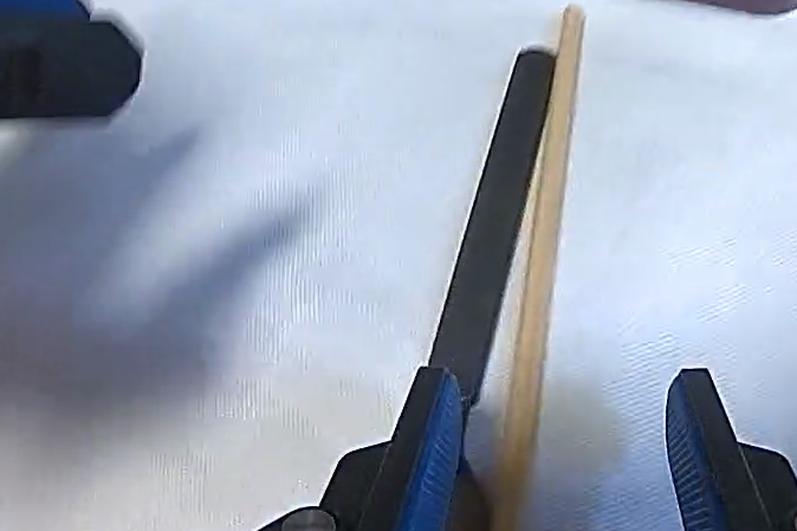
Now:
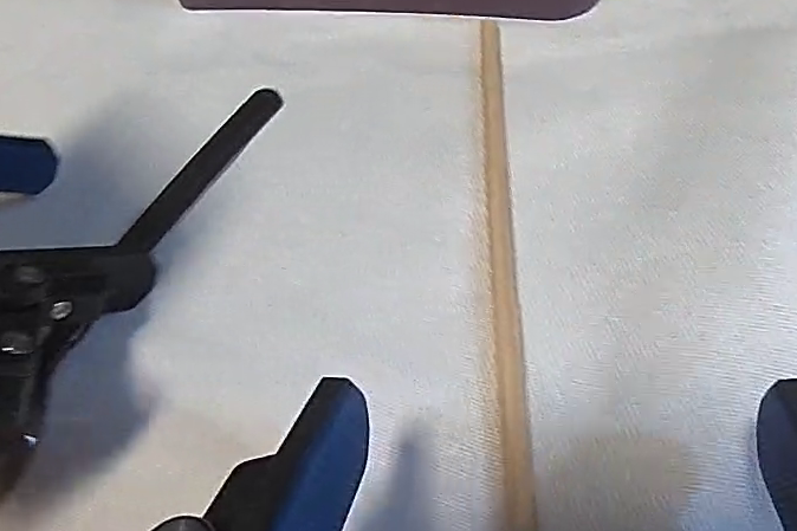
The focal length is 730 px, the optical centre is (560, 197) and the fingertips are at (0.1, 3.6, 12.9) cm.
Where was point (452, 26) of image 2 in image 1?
[645, 9]
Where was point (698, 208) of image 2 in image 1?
out of view
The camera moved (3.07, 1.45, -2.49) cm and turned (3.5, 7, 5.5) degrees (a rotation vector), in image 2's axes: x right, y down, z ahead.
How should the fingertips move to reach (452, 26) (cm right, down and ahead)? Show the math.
Match in image 1: (645, 9)
Lens distortion: small
With the camera's turn undone = (645, 9) rotated by (-3.5, -7, -5.5) degrees = (539, 54)
Shift in x = 539 - 452 = 87 px
Pixels from centre = 539 - 560 = -21 px
Depth = (focal length × move right - pixels from centre × move ahead) / shift = (730 × 3.07 - (-21) × (-2.49)) / 87 = (2241.1 - 52.29) / 87 = 2188.81 / 87 = 25.2 cm
Right of the camera ≈ -3.8 cm
Down from the camera ≈ -6.1 cm
From the fingertips = (right, down, depth) - fingertips = (-3.8, -6.1, 25.2) - (0.1, 3.6, 12.9) = (-3.9, -9.7, 12.3) cm
Between the fingers? no
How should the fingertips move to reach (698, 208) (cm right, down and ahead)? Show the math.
Match in image 1: out of view, so can't triangulate
Depth by eye ≈ 18.5 cm
Right of the camera = (x - centre x) × depth / focal length = (698 - 560) × 18.5 / 730 = 3.5 cm
Down from the camera = (y - centre y) × depth / focal length = (208 - 197) × 18.5 / 730 = 0.3 cm
From the fingertips = (right, down, depth) - fingertips = (3.5, 0.3, 18.5) - (0.1, 3.6, 12.9) = (3.4, -3.3, 5.6) cm
Between the fingers? no
